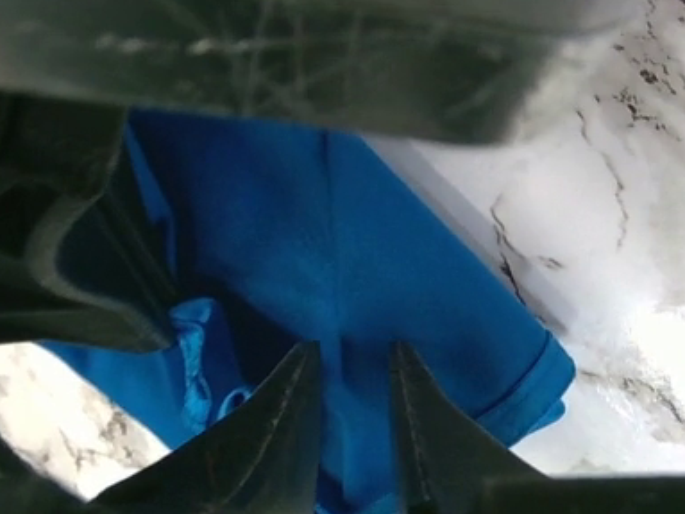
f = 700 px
What's the distance to pixel (668, 20) from the camera position? In inches, please. Format: JSON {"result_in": 4.8}
How far does pixel (211, 462) sit from pixel (657, 366)? In inches, please. Format: JSON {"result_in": 4.2}
Tell me the distance from the viewpoint to pixel (126, 368). In inches, please. Format: JSON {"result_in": 7.4}
please estimate depth for pixel (657, 366)
In inches, please. Format: JSON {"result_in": 5.9}
At what distance from the camera does pixel (551, 391) appear? In inches, please. Format: JSON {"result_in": 6.0}
Pixel (249, 294) and pixel (530, 299): which one is nearer to the camera? Format: JSON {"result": "pixel (530, 299)"}
How far from the camera would you say pixel (211, 462) is? In inches, please. Format: JSON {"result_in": 3.3}
